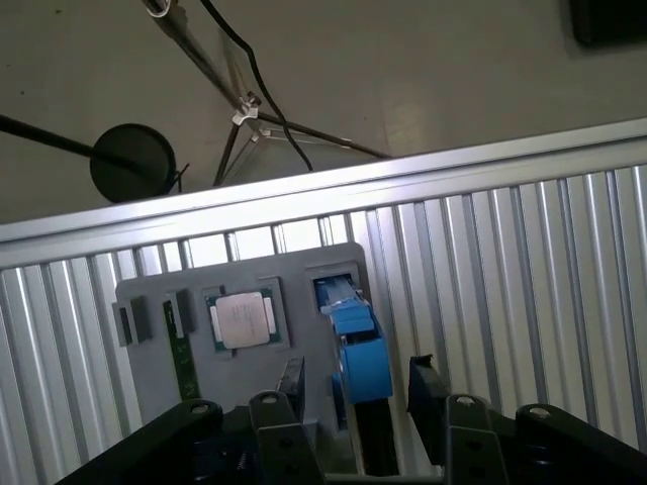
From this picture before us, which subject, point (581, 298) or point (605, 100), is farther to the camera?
point (605, 100)

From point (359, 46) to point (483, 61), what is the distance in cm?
35.3

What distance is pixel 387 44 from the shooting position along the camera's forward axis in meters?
1.12

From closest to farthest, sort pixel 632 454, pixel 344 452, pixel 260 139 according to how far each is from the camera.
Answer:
pixel 632 454, pixel 344 452, pixel 260 139

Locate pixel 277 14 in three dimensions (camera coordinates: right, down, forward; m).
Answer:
(-0.129, -0.663, 1.127)

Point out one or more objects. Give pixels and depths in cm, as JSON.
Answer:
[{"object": "small square processor chip", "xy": [244, 319], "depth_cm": 31.5}, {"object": "slatted aluminium table", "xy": [526, 274], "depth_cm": 33.6}, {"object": "thin green memory strip", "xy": [183, 354], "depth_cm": 31.8}, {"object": "disk", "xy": [356, 327], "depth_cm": 18.5}, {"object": "grey fixture tray", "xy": [153, 288], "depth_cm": 32.7}]

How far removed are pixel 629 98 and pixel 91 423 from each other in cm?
143.2

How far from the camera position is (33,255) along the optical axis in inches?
13.15

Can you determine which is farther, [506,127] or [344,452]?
[506,127]

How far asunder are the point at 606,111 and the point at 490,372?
1.13 meters

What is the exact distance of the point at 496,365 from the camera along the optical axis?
33.4cm

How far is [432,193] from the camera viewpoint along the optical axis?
0.33 meters

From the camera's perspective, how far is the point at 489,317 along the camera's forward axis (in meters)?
0.33

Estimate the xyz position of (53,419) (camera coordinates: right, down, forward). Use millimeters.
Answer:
(-228, 145, 334)

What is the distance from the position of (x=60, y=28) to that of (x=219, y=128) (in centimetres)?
53.6

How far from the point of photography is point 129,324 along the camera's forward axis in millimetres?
306

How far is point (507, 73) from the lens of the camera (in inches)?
44.00

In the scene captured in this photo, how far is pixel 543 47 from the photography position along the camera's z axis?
1.11m
